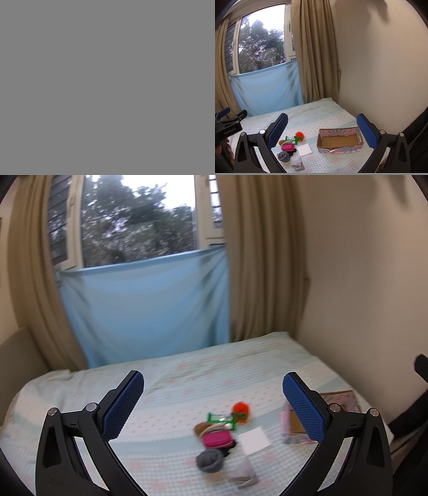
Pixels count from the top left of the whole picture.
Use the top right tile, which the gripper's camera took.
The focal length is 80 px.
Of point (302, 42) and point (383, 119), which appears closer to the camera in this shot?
point (383, 119)

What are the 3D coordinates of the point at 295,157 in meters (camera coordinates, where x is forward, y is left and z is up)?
(0.409, 0.179, -0.458)

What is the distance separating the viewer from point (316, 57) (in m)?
0.990

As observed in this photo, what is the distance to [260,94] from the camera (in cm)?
95.1

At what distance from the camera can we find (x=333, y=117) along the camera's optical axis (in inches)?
31.16

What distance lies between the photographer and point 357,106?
860 millimetres

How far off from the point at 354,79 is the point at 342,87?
0.273 metres

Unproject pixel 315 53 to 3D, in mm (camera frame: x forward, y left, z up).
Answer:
(964, 75, 487)

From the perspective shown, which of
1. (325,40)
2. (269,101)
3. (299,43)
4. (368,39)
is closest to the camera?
(368,39)

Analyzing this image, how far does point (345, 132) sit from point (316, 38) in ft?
3.448

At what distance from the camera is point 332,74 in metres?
1.139

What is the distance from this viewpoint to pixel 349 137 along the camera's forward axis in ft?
1.726

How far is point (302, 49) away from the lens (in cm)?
86.8

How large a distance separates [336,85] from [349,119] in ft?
1.783

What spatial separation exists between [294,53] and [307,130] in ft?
3.231

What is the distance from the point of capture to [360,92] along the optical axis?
78.0cm

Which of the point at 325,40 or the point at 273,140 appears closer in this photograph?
the point at 273,140
